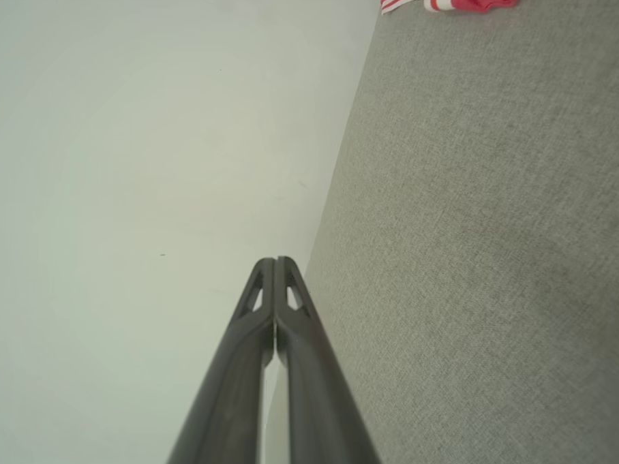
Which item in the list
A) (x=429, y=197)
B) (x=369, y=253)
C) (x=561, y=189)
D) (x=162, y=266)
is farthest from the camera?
(x=162, y=266)

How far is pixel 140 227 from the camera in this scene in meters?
0.600

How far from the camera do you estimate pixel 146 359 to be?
77.5 centimetres

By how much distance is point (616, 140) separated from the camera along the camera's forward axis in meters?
0.120

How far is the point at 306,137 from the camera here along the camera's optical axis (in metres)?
0.561

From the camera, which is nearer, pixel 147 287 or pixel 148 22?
pixel 148 22

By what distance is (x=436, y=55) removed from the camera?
0.224 meters

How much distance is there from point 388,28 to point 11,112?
1.833ft

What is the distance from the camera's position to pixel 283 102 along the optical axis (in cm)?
52.7

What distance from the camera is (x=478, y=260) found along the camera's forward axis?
0.170 meters

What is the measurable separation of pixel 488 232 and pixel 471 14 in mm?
128

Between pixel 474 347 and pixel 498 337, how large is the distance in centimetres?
1.5

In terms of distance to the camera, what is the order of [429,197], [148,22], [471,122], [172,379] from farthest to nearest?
[172,379]
[148,22]
[429,197]
[471,122]

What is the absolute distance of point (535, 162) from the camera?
0.482 feet

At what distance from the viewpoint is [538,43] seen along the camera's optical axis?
0.496 feet

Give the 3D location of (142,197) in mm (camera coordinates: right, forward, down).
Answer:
(-297, 572, -61)

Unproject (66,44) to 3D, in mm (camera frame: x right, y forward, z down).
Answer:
(-348, 446, -269)

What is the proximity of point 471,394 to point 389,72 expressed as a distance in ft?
0.824

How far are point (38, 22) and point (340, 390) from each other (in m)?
0.621

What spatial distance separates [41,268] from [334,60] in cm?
66.3

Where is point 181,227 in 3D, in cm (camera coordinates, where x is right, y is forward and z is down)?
(-24.1, 61.1, -0.7)

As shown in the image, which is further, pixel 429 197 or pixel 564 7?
pixel 429 197

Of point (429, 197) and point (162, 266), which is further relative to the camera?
point (162, 266)
